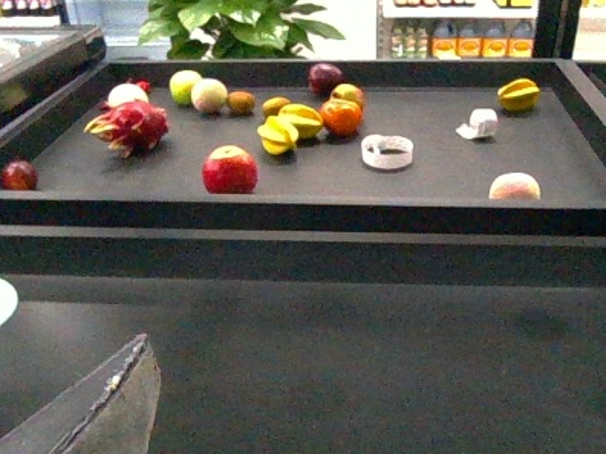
Looking through the camera, pixel 25,94 is about 4.4 ft away.
Depth-wise, of pixel 459,422 and pixel 136,159, the nearer is pixel 459,422.
From where the picture was taken, pixel 118,167 is about 4.0 ft away.
Looking through the camera, pixel 234,89 is about 5.2 ft away.
